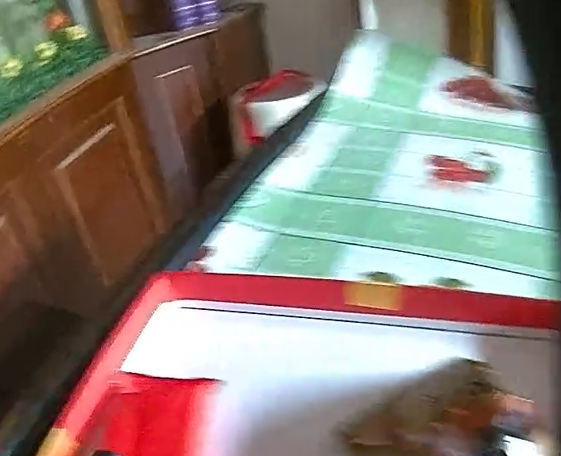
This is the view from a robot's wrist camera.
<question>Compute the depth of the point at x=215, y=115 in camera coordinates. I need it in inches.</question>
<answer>57.5 in</answer>
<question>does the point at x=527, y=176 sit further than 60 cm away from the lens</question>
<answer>no</answer>
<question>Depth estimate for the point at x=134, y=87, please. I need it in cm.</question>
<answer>127.7 cm</answer>
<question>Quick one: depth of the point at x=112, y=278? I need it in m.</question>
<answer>1.231 m</answer>
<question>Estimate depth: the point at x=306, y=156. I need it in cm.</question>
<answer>47.2 cm</answer>
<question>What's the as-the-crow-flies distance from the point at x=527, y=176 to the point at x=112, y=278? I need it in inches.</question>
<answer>42.0 in</answer>
